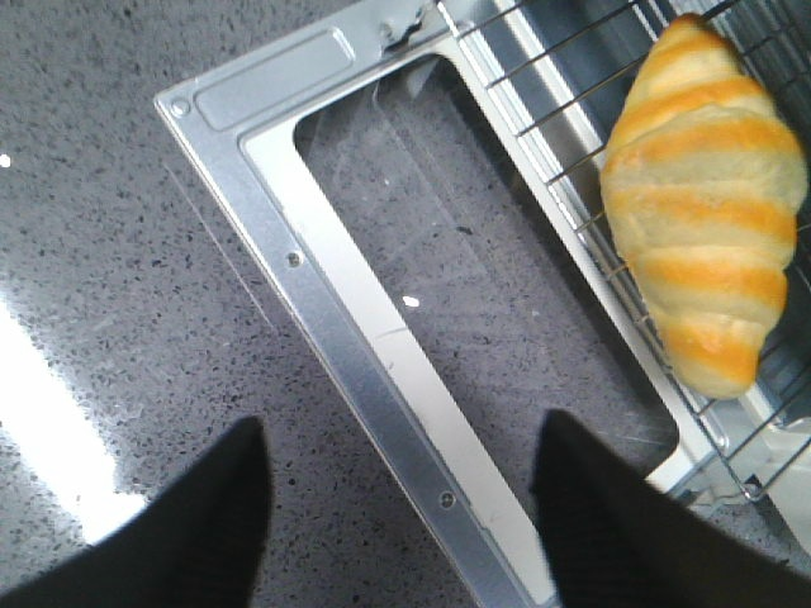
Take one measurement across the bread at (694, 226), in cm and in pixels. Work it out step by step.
Actual size ≈ 12.4 cm
Endpoints: (669, 360), (729, 44)
Size in pixels = √((729 − 669)² + (360 − 44)²) = 322 px
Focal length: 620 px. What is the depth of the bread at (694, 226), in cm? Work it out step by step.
Distance from the camera = focal length × actual size / size in pixels = 620 × 12.4 / 322 = 23.9 cm
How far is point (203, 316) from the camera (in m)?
0.272
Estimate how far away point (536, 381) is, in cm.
31.9
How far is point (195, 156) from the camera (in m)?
0.247
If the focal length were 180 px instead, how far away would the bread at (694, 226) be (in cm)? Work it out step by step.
Distance from the camera = focal length × actual size / size in pixels = 180 × 12.4 / 322 = 6.9 cm
